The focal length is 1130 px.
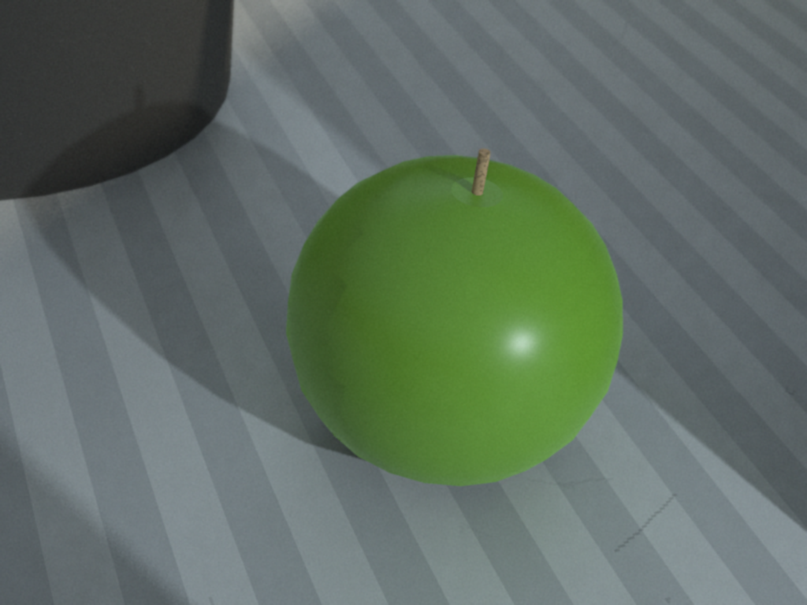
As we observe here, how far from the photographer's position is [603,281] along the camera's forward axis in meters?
0.243

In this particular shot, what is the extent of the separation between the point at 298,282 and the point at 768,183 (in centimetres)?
21.3

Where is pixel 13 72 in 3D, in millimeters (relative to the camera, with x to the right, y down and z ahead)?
(-108, -64, 312)

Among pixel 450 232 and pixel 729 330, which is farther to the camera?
pixel 729 330

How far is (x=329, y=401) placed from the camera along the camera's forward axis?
24.3cm

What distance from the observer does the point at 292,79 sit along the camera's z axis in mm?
414

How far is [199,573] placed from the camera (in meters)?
0.244

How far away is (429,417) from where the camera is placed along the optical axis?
0.757 feet

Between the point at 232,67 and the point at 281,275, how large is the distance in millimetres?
122

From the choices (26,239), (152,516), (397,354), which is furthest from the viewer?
(26,239)

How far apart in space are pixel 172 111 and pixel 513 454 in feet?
0.584

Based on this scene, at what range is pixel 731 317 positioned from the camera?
13.17 inches

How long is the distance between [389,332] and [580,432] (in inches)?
3.28

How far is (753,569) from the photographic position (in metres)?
0.262

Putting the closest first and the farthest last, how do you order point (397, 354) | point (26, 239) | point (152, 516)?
point (397, 354)
point (152, 516)
point (26, 239)

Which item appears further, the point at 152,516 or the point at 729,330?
the point at 729,330

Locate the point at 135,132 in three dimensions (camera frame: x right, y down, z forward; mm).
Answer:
(-83, -52, 348)

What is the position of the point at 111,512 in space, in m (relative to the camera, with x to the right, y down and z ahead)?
(-0.066, 0.047, 0.254)

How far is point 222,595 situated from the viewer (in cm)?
24.1

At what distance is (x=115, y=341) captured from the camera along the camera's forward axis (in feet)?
0.974

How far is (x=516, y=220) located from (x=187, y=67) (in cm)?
15.9

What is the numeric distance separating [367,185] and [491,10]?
252mm

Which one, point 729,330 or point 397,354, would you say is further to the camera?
point 729,330
